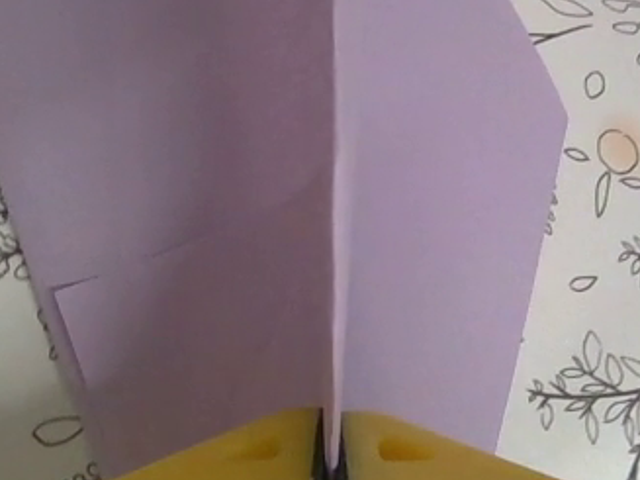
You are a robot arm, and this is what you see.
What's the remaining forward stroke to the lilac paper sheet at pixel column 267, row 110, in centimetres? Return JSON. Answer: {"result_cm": 4.6}
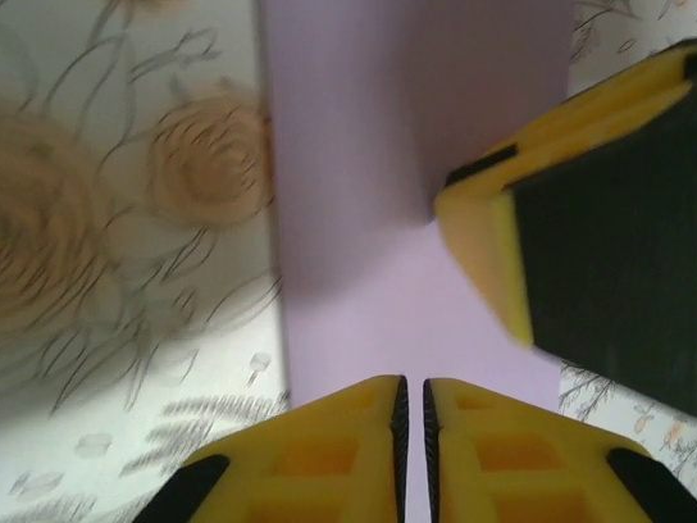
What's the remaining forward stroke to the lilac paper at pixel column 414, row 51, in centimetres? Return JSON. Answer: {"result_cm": 5.9}
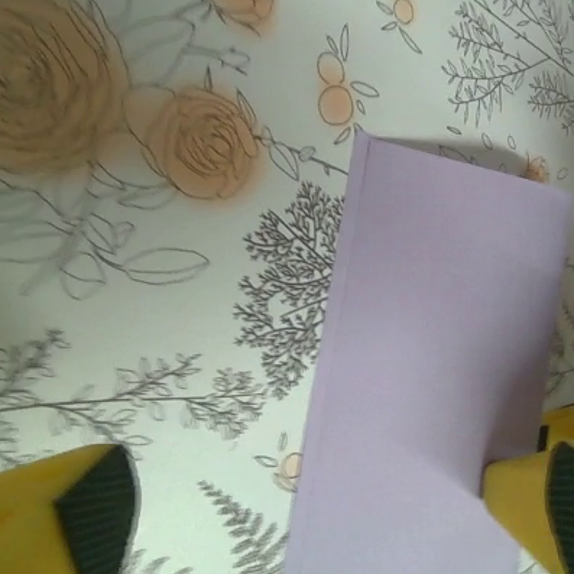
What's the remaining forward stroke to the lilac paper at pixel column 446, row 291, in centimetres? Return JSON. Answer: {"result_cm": 9.5}
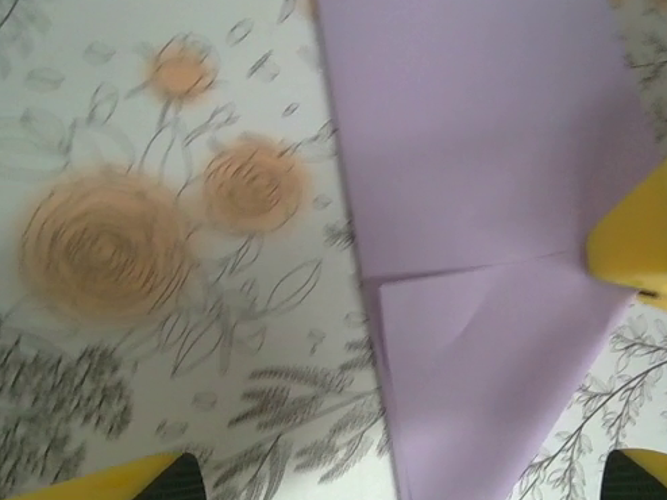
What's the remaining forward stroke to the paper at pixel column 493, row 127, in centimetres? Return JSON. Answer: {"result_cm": 12.4}
